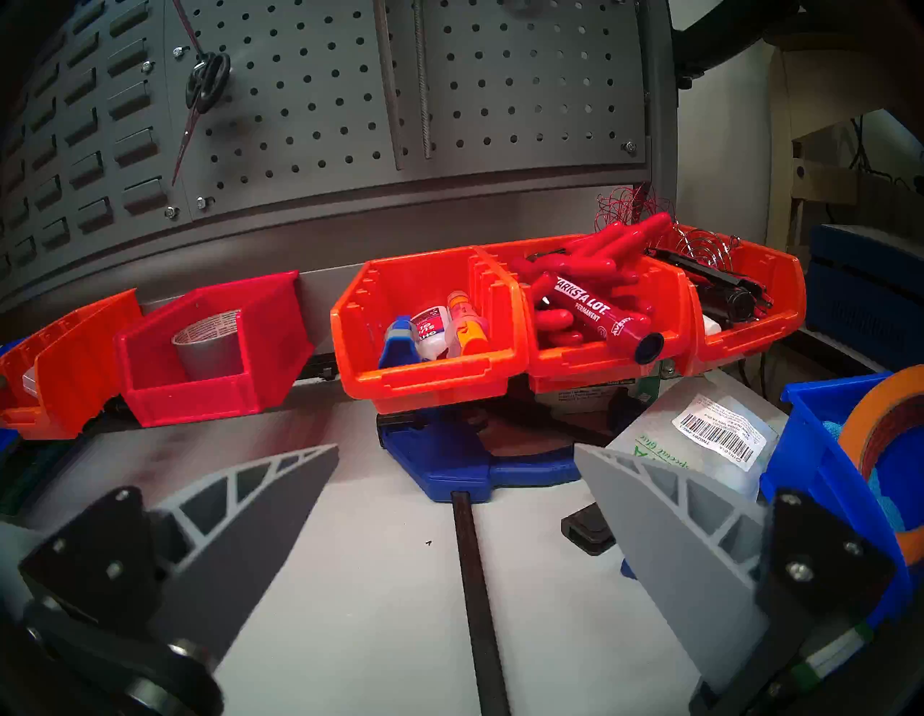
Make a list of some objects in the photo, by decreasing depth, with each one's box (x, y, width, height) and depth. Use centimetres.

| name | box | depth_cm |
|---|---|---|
| red plastic bin | [331, 247, 197, 167] | 30.8 |
| gray pegboard | [0, 0, 670, 309] | 28.5 |
| red plastic bin | [115, 271, 198, 156] | 25.1 |
| gray tape roll | [171, 310, 72, 71] | 23.6 |
| scissors | [171, 0, 60, 185] | 23.2 |
| red marker | [593, 212, 79, 51] | 22.4 |
| orange glue bottle | [448, 291, 41, 65] | 22.0 |
| red marker | [533, 253, 87, 27] | 21.5 |
| red plastic bin | [675, 241, 131, 134] | 21.3 |
| red plastic bin | [479, 235, 216, 158] | 20.6 |
| red marker | [546, 330, 38, 17] | 20.3 |
| red marker | [534, 309, 40, 23] | 19.7 |
| red marker | [548, 276, 116, 88] | 18.1 |

